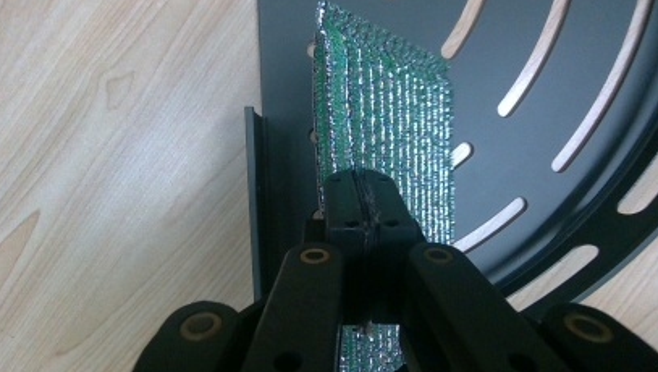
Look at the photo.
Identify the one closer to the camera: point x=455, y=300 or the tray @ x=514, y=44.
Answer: Point x=455, y=300 is closer.
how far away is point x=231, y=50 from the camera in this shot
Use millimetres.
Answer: The depth is 169mm.
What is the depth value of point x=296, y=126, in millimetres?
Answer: Around 172mm.
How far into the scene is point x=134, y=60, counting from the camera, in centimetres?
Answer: Estimated at 16.7cm.
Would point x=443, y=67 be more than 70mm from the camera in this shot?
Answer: Yes
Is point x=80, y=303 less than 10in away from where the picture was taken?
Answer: Yes
